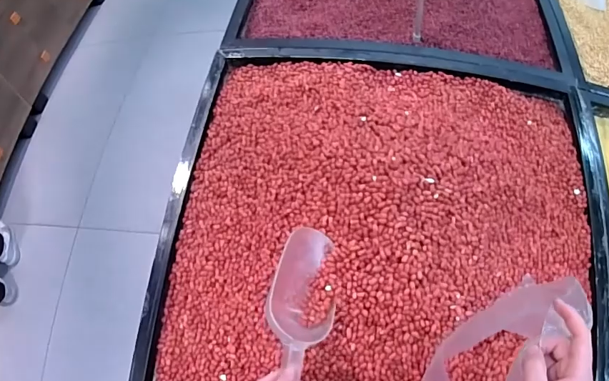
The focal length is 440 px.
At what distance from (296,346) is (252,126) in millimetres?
434

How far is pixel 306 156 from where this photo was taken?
73.9 cm

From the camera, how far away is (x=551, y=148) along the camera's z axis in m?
0.765

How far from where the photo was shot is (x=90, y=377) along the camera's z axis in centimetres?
140.6

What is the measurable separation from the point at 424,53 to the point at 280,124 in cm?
34.2

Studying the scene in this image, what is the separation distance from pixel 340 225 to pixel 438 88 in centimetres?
38.6

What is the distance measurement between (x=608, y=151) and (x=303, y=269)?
0.700 metres

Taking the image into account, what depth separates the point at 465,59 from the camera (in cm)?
85.7

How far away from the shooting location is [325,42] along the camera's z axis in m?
0.923

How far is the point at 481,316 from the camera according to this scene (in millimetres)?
443

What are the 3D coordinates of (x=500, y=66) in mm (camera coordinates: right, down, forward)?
(412, -282, 851)

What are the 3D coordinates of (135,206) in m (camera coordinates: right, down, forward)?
(-0.728, 0.050, 1.819)

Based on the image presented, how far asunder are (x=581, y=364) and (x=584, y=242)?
40.7cm

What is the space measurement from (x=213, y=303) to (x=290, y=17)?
0.681m

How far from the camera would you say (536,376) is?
0.346 metres

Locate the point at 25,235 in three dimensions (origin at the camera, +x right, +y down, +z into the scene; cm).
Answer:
(-125.7, 14.1, 170.0)

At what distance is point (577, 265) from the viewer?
25.81 inches

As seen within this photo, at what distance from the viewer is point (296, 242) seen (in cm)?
67.3
